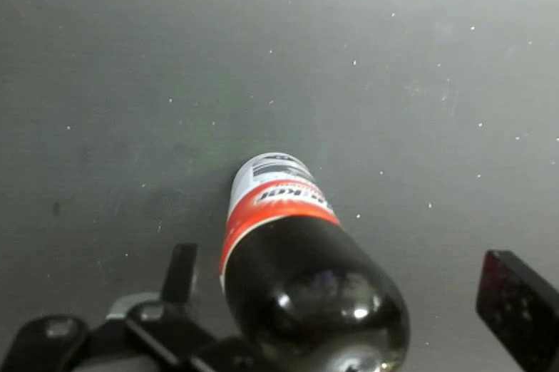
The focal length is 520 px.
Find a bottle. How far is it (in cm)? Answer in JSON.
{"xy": [313, 296], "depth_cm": 15.2}
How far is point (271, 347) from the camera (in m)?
0.157
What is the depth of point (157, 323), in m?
0.110
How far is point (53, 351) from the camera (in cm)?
9.9
